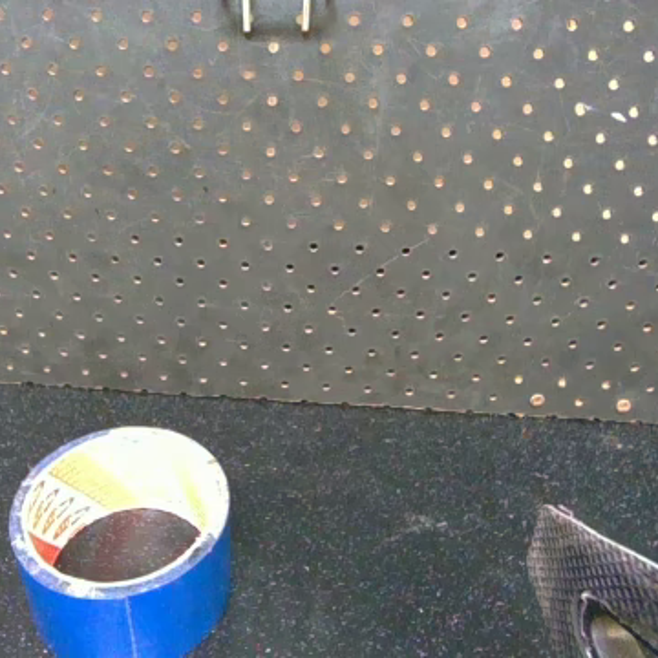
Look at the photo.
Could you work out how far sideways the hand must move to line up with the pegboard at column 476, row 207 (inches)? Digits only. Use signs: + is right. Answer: 4
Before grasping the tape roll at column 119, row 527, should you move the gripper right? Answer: No
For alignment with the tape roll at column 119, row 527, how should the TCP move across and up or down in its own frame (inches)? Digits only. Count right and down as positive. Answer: (-3, 6)
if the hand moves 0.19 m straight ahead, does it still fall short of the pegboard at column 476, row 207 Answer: Yes
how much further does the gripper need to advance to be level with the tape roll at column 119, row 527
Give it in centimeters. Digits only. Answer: 14
